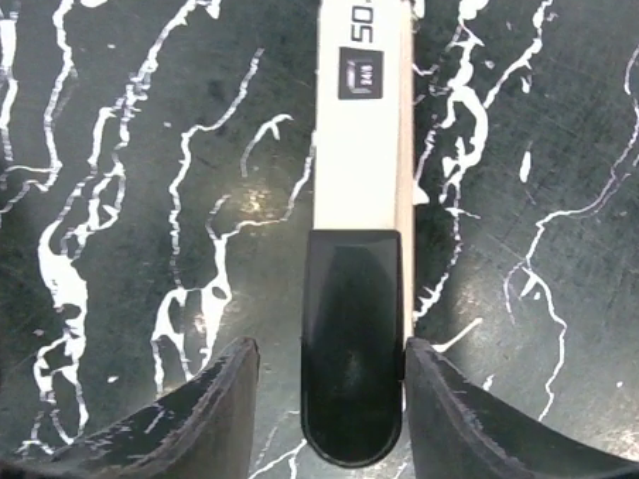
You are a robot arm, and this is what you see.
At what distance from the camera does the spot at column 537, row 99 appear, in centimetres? 19.4 centimetres, roughly.
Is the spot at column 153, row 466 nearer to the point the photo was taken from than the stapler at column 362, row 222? yes
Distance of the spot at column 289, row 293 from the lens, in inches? Around 8.2 inches.
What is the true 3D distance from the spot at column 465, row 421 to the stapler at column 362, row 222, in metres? 0.072 metres or so.
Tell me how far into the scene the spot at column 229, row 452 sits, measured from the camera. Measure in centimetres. Estimated at 10.7 centimetres.
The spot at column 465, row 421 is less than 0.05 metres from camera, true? no
